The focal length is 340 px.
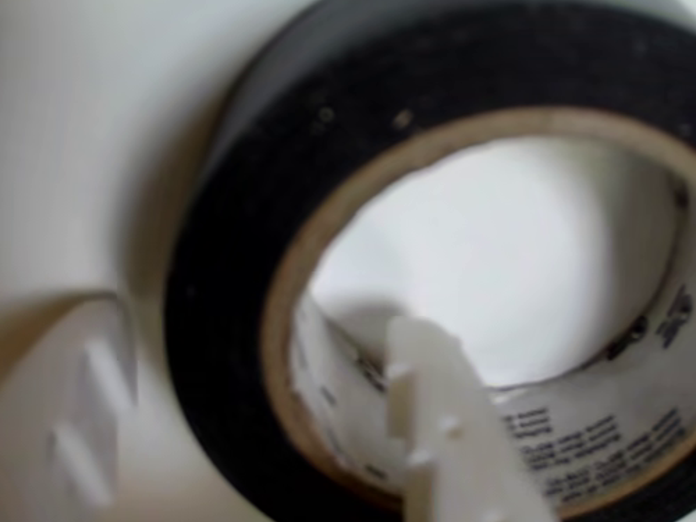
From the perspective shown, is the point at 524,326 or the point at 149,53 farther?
the point at 524,326

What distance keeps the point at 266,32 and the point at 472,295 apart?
0.299 feet

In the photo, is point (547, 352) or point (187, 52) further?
point (547, 352)

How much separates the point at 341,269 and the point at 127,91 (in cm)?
7.2

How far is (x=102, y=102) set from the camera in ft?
0.27

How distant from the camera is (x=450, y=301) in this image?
107mm

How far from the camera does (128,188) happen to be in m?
0.09

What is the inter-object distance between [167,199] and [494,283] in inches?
3.82

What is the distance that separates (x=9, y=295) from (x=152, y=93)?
0.07 meters

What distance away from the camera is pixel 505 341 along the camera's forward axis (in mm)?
112

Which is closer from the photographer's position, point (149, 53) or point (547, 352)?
point (149, 53)

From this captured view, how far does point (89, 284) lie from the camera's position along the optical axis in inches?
3.72

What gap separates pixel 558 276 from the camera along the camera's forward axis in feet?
0.35

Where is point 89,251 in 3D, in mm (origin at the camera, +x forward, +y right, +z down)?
(92, -72, -3)

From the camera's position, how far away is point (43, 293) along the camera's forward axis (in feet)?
0.31

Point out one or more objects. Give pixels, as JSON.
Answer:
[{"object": "black tape roll", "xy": [230, 265]}]

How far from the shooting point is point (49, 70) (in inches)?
3.07

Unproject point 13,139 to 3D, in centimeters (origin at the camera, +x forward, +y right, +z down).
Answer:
(8.2, -8.6, -3.1)
